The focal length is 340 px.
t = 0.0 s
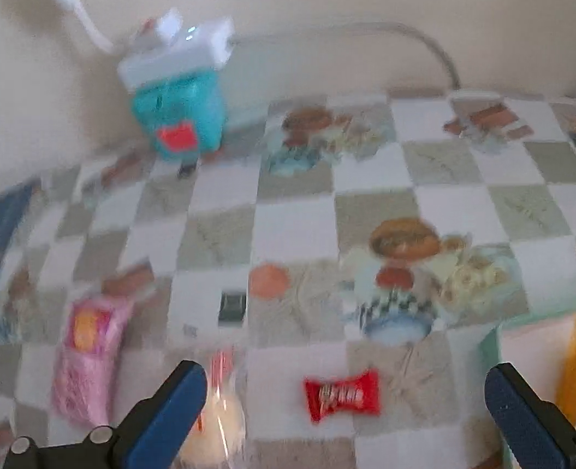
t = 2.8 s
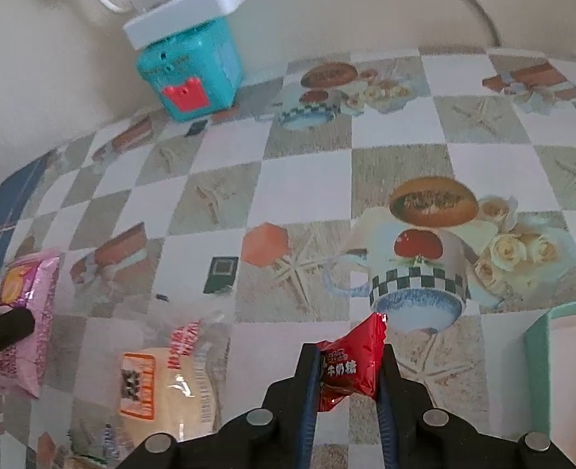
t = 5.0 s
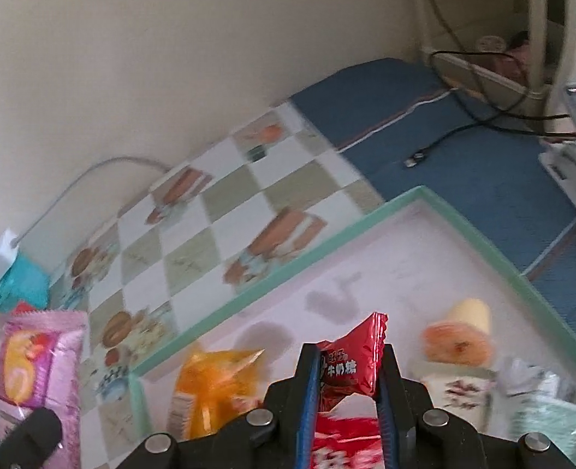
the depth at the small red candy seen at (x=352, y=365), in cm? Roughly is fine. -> 10 centimeters
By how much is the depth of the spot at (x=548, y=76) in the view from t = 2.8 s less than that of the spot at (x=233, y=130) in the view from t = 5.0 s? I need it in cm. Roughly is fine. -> 22 centimeters
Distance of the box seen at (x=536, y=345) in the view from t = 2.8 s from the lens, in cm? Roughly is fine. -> 11 centimeters
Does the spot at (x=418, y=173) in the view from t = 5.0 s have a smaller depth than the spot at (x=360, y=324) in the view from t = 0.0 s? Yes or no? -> No
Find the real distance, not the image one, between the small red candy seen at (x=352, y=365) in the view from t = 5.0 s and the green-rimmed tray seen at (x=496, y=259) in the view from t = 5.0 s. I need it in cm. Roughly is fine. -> 15 centimeters
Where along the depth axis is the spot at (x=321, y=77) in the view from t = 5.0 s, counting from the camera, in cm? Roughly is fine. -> 47 centimeters
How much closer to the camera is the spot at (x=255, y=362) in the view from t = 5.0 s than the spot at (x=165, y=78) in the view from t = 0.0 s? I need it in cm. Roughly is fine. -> 5 centimeters
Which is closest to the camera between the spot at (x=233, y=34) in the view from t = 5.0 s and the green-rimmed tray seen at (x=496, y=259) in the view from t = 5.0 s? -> The green-rimmed tray seen at (x=496, y=259) in the view from t = 5.0 s
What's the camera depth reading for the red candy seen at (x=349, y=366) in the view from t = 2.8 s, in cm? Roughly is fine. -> 10 centimeters
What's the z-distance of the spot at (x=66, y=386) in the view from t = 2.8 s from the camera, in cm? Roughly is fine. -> 20 centimeters
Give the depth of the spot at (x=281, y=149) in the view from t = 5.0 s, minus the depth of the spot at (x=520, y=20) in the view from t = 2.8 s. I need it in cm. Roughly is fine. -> 16 centimeters
